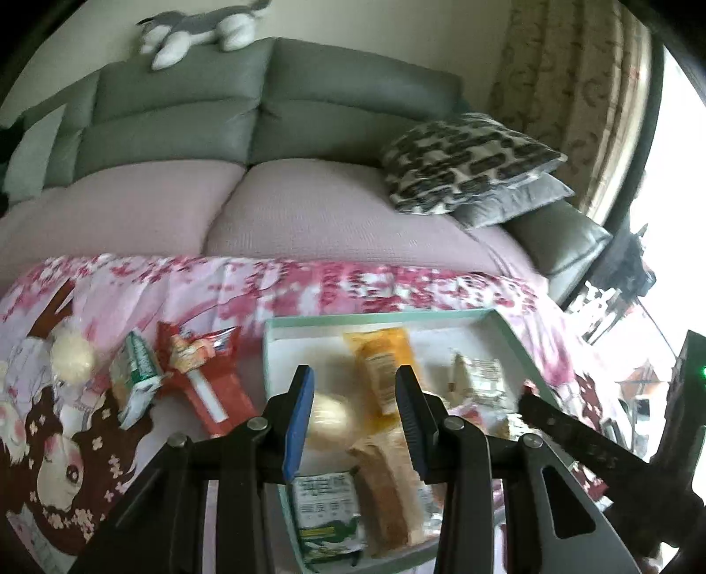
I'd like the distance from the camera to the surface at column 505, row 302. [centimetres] ~40.1cm
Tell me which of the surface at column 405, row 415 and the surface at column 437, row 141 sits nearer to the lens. the surface at column 405, row 415
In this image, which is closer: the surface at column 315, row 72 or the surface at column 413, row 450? the surface at column 413, row 450
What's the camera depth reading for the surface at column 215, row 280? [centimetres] ~30.3cm
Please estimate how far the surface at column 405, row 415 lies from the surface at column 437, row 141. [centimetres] ~62.0cm
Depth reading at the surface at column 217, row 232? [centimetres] ~42.7cm
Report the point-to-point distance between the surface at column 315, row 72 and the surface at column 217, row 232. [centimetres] ~73.5cm
